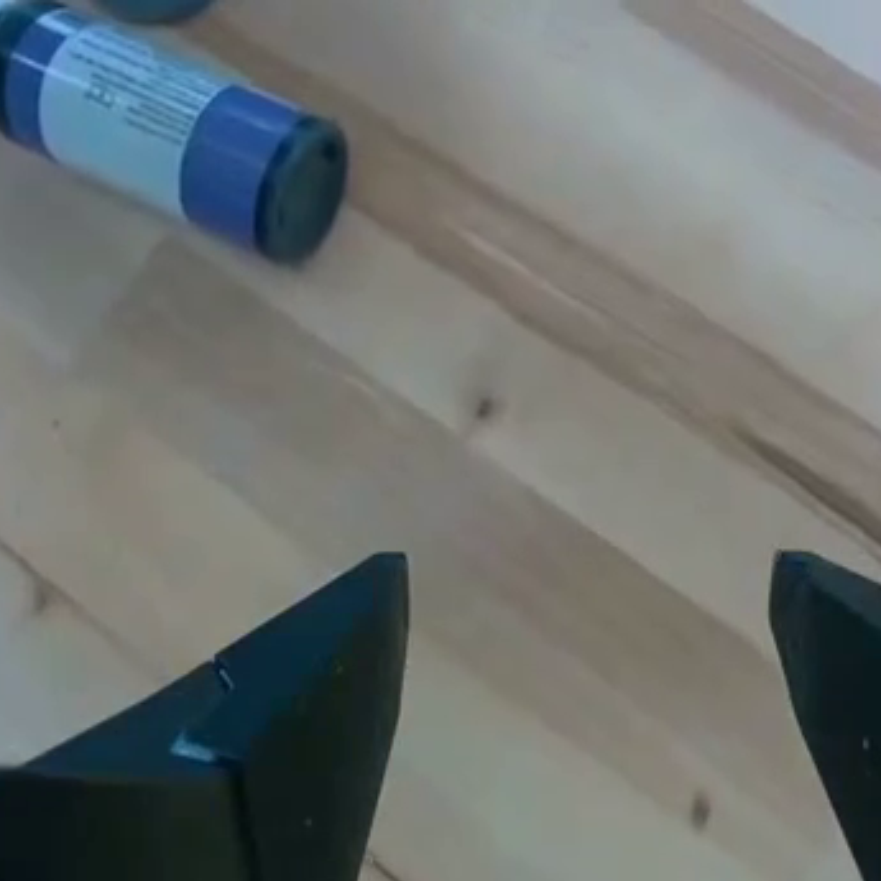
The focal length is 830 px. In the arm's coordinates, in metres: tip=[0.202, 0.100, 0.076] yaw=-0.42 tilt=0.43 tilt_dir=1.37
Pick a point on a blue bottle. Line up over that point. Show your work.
Blue bottle: at (128, 116)
Going straight down, the gripper lands at: (615, 560)
Offset right in the image ≈ -0.105 m
Offset up in the image ≈ 0.096 m
Image right, in the arm's axes = (cos(yaw), sin(yaw)) = (cos(-0.42), sin(-0.42)) = (0.913, -0.408)
Image up, in the arm's axes = (-sin(yaw), cos(yaw)) = (0.408, 0.913)
Move = offset right · image right + offset up · image up = -0.105 · (0.913, -0.408) + 0.096 · (0.408, 0.913) = (-0.057, 0.130) m
Goal = tip + move = (0.202, 0.100) + (-0.057, 0.130) = (0.145, 0.230) m
Distance to move = √((-0.057)² + 0.130²) = 0.142 m
Lined up before moving (within 0.02 m)? 0.142 ≥ 0.02, so no
